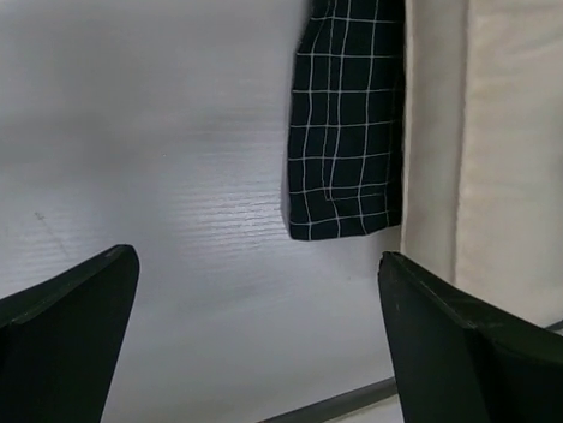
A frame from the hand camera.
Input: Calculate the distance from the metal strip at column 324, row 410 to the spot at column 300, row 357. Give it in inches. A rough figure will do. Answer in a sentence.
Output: Between the metal strip at column 324, row 410 and the spot at column 300, row 357, the distance is 2 inches.
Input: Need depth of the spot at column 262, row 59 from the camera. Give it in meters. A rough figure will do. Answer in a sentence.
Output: The distance from the camera to the spot at column 262, row 59 is 0.20 meters.
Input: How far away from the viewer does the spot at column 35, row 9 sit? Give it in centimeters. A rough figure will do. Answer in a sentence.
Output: The spot at column 35, row 9 lies at roughly 16 centimeters from the camera.
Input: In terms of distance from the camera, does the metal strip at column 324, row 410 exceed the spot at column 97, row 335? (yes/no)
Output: Yes.
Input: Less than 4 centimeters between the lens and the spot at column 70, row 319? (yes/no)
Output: No.
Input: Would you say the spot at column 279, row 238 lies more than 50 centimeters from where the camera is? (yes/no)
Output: No.
